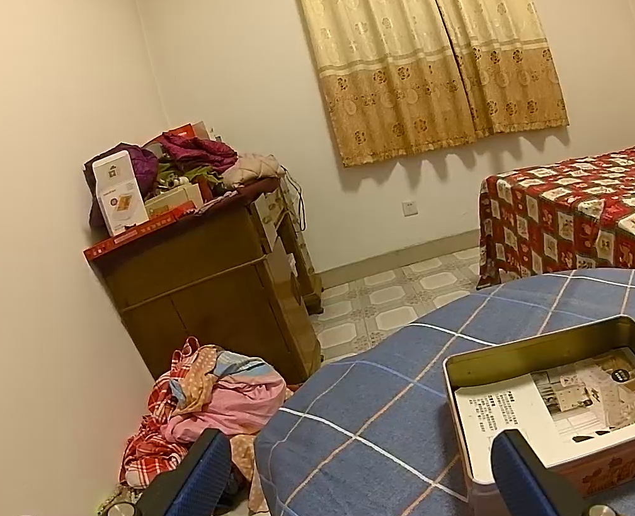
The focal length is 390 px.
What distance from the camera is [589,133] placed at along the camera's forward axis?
212.6cm

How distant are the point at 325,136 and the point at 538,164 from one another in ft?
4.593

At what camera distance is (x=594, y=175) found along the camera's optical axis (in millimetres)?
1055

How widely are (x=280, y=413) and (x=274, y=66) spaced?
216.7 centimetres

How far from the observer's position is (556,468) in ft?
0.585

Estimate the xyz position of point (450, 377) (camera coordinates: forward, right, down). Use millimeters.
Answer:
(336, 125, 110)

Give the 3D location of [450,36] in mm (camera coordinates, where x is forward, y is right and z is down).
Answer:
(1987, 741, -1389)

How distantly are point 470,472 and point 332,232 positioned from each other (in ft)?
7.335

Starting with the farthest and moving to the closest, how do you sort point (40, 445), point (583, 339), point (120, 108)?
point (120, 108) → point (40, 445) → point (583, 339)

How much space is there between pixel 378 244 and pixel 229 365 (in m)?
1.479

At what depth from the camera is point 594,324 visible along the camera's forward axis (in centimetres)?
29.7

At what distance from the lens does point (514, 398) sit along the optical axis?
0.306 metres

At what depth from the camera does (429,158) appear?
2.272 meters

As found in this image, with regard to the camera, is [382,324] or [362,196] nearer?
[382,324]

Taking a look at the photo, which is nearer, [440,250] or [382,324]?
[382,324]

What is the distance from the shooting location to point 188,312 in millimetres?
1259

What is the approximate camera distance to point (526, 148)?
7.253 ft

